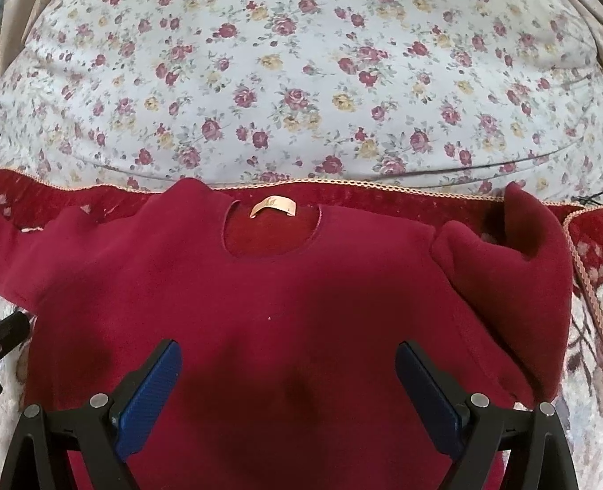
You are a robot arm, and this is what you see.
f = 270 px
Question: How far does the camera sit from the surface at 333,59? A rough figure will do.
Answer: 28 centimetres

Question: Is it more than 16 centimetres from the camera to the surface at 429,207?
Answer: yes

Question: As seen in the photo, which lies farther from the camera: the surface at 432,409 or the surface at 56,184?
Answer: the surface at 56,184

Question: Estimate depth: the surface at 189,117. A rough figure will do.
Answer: 31 centimetres

